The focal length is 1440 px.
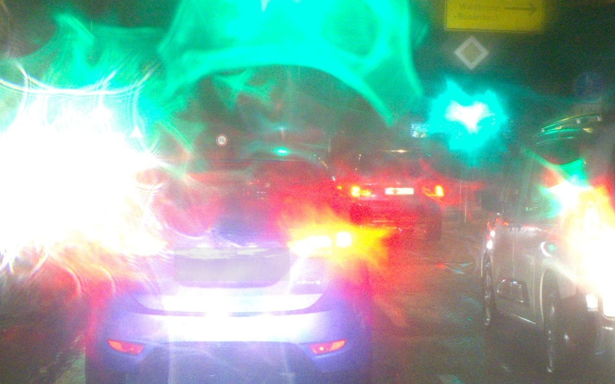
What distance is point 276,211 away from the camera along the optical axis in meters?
7.98

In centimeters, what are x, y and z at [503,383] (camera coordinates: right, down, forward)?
(124, 121, 912)

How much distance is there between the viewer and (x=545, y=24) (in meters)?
32.5

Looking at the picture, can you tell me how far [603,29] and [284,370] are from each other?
1016 inches

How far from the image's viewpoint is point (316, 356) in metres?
7.95

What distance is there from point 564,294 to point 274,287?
79.4 inches

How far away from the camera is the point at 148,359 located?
26.1 feet

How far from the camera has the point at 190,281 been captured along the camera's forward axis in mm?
7929

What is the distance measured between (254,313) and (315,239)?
0.53 m

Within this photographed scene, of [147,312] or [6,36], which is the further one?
[6,36]

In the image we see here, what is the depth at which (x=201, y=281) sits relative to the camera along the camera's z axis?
7921 millimetres

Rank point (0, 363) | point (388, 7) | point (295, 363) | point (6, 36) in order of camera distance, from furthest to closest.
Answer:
point (6, 36), point (388, 7), point (0, 363), point (295, 363)

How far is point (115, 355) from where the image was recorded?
7.95 meters

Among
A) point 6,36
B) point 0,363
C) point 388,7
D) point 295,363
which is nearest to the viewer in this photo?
point 295,363

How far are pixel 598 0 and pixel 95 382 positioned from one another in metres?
26.2

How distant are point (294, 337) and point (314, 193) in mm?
799

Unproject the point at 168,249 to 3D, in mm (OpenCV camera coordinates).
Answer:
(-768, 314, 7950)

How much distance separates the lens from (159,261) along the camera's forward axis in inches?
312

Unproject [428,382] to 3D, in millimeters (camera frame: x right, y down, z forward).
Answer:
(830, 1296, 9819)

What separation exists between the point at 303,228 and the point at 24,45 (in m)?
41.3

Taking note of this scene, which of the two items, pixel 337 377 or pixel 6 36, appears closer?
pixel 337 377

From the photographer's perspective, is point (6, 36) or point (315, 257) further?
point (6, 36)

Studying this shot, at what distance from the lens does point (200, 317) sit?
793 centimetres
